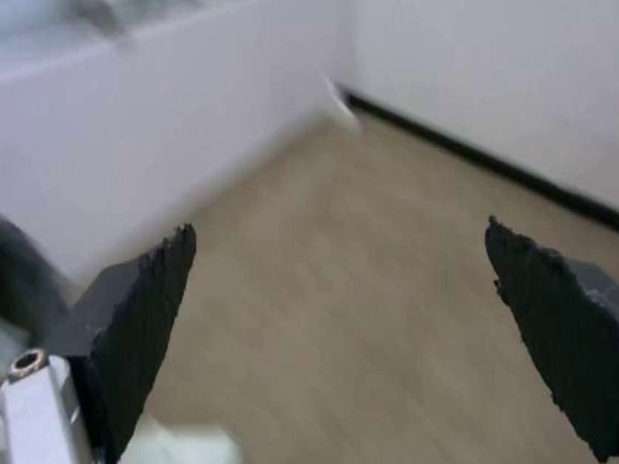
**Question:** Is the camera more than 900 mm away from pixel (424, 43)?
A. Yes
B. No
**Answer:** A

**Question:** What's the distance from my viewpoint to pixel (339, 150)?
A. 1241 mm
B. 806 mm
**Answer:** A

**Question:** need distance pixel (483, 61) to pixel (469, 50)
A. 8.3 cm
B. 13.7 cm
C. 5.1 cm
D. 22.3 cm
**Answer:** C

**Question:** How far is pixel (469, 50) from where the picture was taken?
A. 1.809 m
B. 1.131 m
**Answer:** B

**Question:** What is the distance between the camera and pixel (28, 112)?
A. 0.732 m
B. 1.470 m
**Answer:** A

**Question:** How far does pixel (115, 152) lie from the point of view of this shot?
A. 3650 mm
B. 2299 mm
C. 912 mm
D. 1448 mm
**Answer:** C

